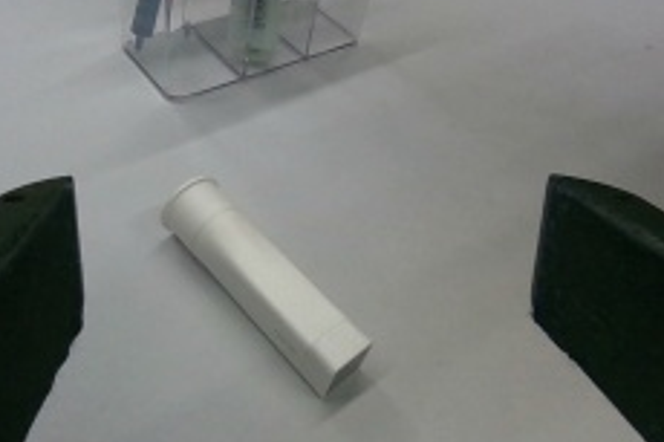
What would you say the width of the white tube is?
[A] 2.3 cm
[B] 4.5 cm

[A]

Need the white tube's length.
[A] 19.1 cm
[B] 13.1 cm
[C] 8.9 cm
[D] 27.9 cm

[C]

